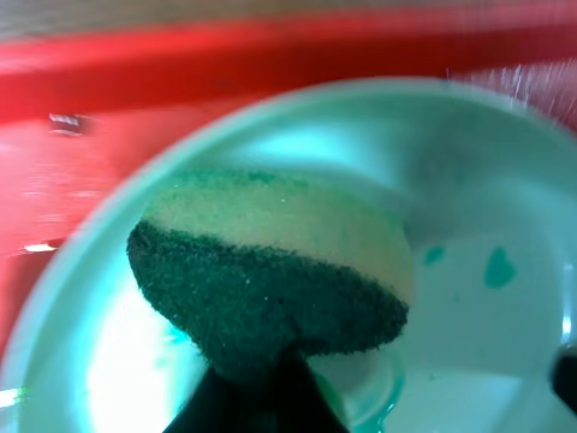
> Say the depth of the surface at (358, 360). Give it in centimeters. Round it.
12
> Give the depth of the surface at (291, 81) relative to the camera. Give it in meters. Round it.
0.10
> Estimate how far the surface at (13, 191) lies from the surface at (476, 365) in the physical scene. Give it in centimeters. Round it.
15
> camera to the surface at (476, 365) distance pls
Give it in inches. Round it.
5
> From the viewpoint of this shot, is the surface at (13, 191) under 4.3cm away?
No.
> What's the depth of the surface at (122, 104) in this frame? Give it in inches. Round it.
4
